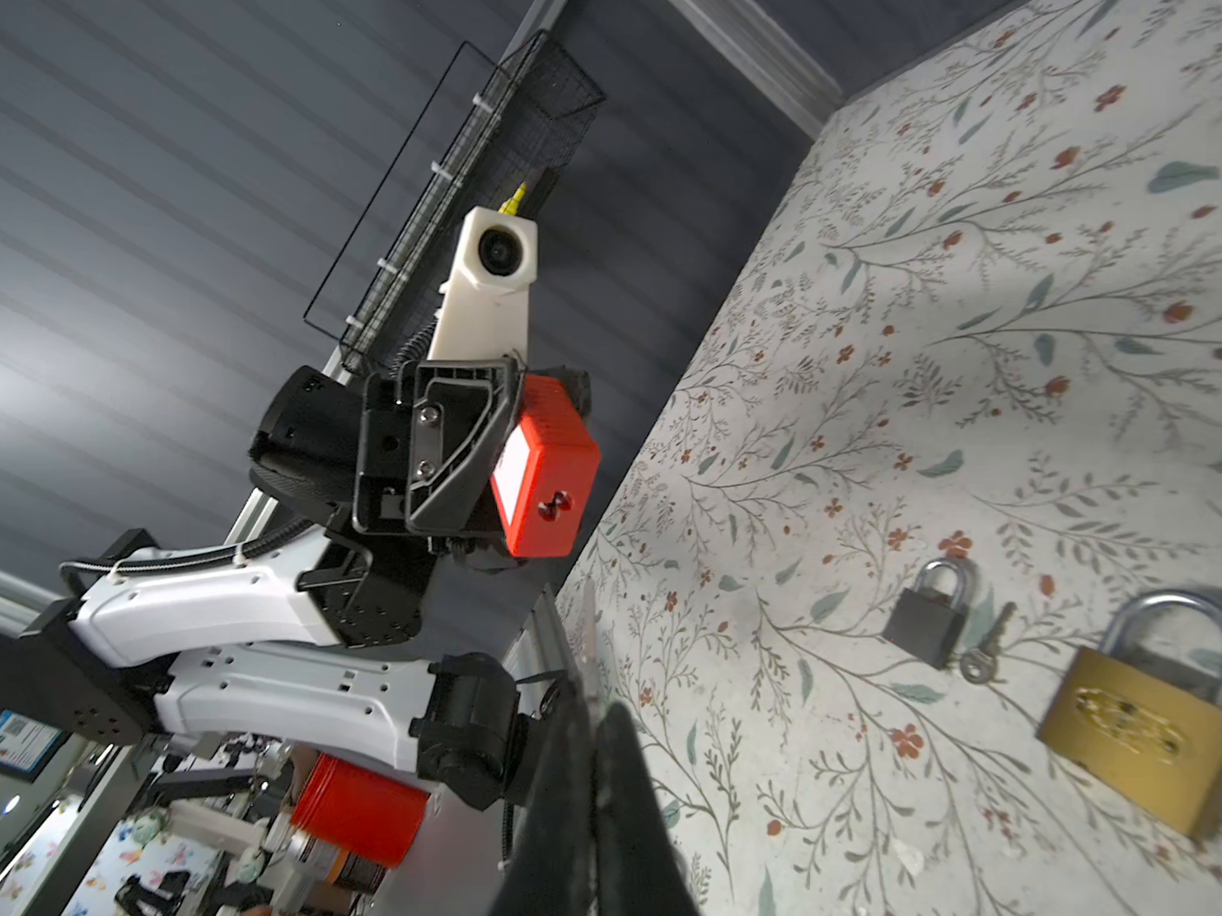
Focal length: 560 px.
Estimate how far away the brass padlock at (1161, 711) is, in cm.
18.4
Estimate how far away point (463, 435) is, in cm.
21.9
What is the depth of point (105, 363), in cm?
62.8
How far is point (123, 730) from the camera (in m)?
0.41
